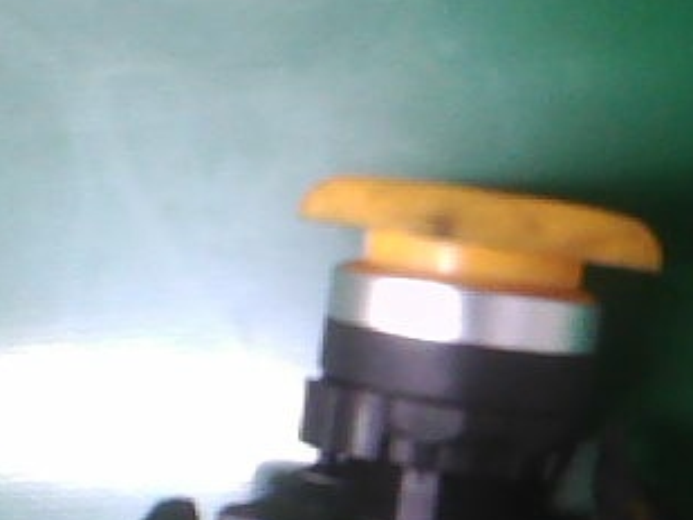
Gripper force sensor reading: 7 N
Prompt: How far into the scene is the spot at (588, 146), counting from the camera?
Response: About 133 millimetres

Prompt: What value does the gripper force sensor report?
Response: The gripper force sensor reports 7 N.

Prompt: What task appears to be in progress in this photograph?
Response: Unclear; possibly approaching an object

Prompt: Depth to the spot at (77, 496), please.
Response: About 139 millimetres

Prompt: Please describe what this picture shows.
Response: The picture is a blurry close-up of what appears to be a push button with a yellow-orange mushroom-shaped head, a silver collar and a black body, set against a shiny green surface.

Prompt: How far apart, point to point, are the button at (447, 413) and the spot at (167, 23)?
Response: About 70 millimetres

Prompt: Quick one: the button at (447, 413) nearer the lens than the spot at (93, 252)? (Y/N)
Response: Y

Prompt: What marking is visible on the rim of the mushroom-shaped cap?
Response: A small dark smudge

